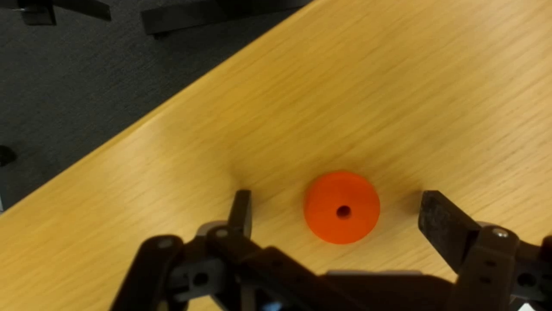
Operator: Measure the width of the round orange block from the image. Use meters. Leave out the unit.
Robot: 0.037
